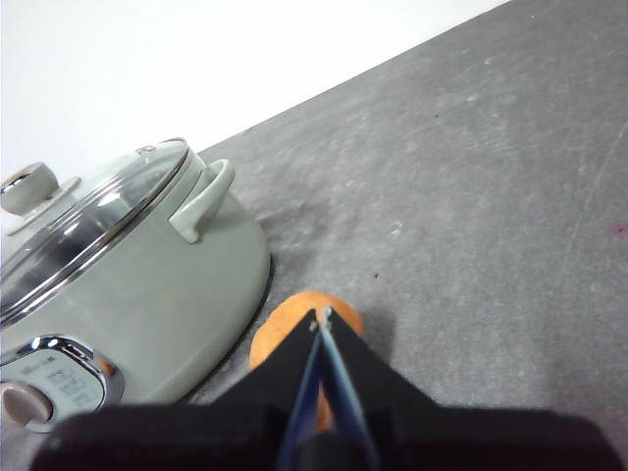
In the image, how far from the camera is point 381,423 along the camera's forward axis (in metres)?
0.065

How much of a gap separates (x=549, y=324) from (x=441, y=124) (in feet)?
0.944

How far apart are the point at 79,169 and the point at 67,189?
90.0 cm

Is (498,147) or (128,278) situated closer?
(128,278)

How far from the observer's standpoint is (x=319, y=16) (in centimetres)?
73.4

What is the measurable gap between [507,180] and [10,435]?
0.545 m

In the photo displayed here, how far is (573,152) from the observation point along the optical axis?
1.057 feet

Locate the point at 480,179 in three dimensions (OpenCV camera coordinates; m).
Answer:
(0.128, -0.045, 0.359)

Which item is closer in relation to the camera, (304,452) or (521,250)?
(304,452)

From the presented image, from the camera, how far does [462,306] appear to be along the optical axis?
27.3 cm

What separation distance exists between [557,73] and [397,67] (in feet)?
1.014

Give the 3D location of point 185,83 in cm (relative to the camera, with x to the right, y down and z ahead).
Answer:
(-27.1, -30.1, 88.8)

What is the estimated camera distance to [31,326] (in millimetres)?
275

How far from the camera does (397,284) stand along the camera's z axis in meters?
0.320

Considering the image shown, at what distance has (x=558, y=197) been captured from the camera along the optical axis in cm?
29.7

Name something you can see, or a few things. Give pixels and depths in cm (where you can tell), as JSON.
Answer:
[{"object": "pot", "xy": [147, 295], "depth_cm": 29.6}, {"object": "potato", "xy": [286, 330]}]

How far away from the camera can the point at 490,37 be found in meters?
0.573

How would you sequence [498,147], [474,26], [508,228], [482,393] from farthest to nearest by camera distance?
1. [474,26]
2. [498,147]
3. [508,228]
4. [482,393]
